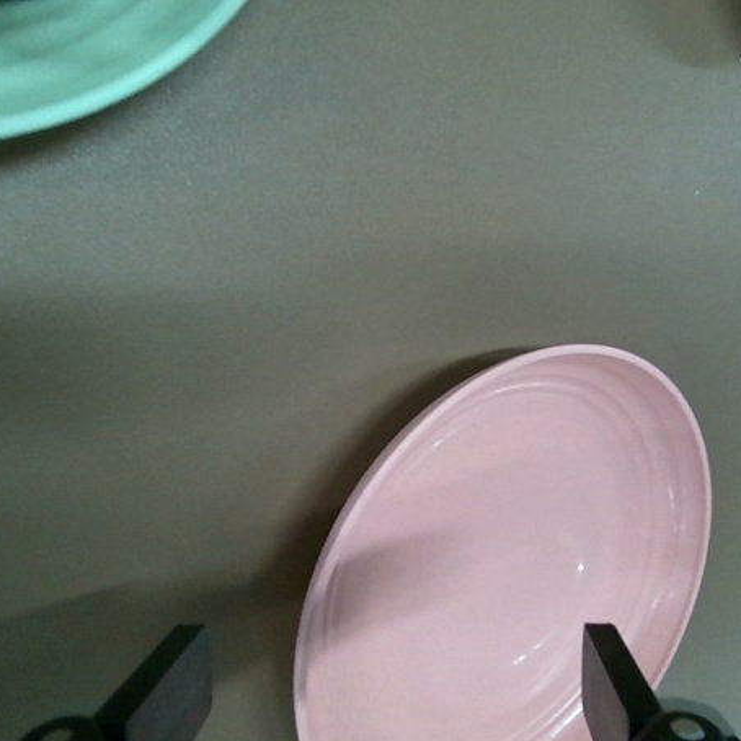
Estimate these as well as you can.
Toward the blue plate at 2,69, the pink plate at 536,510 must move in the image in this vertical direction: up.
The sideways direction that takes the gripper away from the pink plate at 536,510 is left.
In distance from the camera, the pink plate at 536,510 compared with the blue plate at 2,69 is farther.
